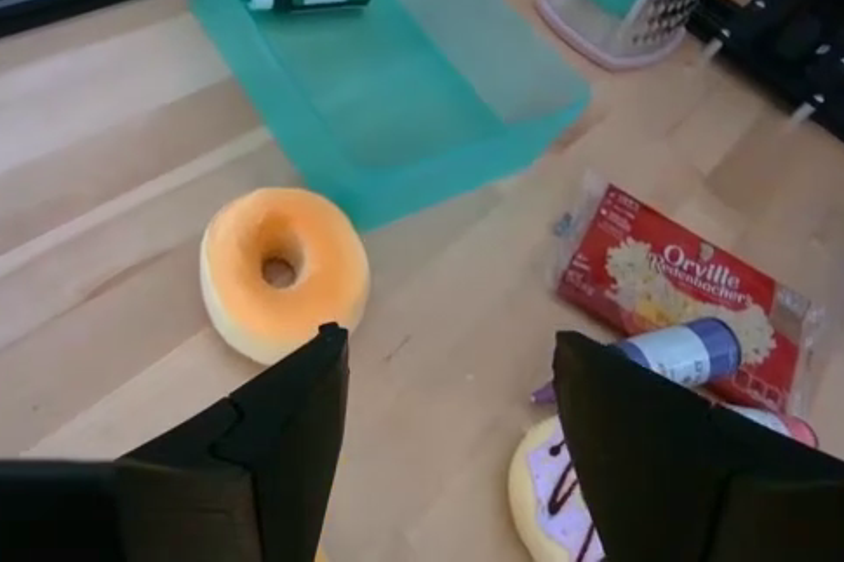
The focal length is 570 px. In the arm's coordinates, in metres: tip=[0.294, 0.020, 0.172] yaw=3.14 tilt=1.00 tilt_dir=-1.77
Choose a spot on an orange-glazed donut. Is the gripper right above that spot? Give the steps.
Orange-glazed donut: pixel (281, 225)
Going straight down, the gripper lands at: (303, 522)
Offset right in the image ≈ -0.030 m
Offset up in the image ≈ 0.135 m
Image right, in the arm's axes = (cos(yaw), sin(yaw)) = (cos(3.14), sin(3.14)) = (-1.000, 0.002)
Image up, in the arm's axes = (-sin(yaw), cos(yaw)) = (-0.002, -1.000)
Move = offset right * image right + offset up * image up = -0.030 * (-1.000, 0.002) + 0.135 * (-0.002, -1.000) = (0.030, -0.135) m
Target = tip + move = (0.294, 0.020) + (0.030, -0.135) = (0.324, -0.115) m
Distance to move = sqrt(0.030^2 + (-0.135)^2) = 0.138 m
Lined up (within 0.02 m)? 0.138 >= 0.02, so no
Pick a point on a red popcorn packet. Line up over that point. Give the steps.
Red popcorn packet: pixel (644, 274)
Going straight down, the gripper lands at: (303, 522)
Offset right in the image ≈ 0.205 m
Offset up in the image ≈ 0.155 m
Image right, in the arm's axes = (cos(yaw), sin(yaw)) = (cos(3.14), sin(3.14)) = (-1.000, 0.002)
Image up, in the arm's axes = (-sin(yaw), cos(yaw)) = (-0.002, -1.000)
Move = offset right * image right + offset up * image up = 0.205 * (-1.000, 0.002) + 0.155 * (-0.002, -1.000) = (-0.205, -0.155) m
Target = tip + move = (0.294, 0.020) + (-0.205, -0.155) = (0.089, -0.135) m
Distance to move = sqrt((-0.205)^2 + (-0.155)^2) = 0.257 m
Lined up before the move (within 0.02 m)? 0.257 >= 0.02, so no
